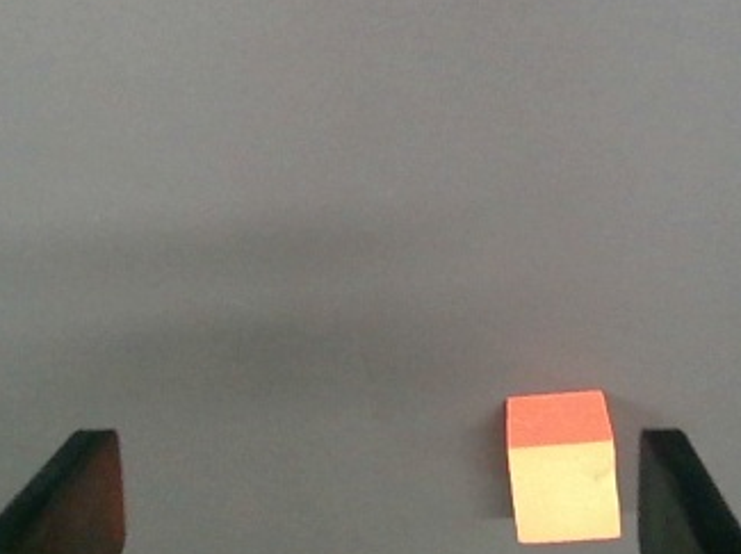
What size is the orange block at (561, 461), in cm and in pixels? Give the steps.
Physical size ≈ 8.3 cm
Edge pixels: (556, 395), (568, 540)
Apparent size = sqrt((568 - 556)^2 + (540 - 395)^2) = 145 px
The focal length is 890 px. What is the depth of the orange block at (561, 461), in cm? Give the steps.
Distance from the camera = focal length * physical size / apparent size = 890 * 8.3 / 145 = 50.9 cm
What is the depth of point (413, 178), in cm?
53.7
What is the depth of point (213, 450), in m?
0.59
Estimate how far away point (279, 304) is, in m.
0.56
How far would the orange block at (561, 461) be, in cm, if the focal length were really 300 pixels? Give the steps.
Distance from the camera = focal length * physical size / apparent size = 300 * 8.3 / 145 = 17.2 cm
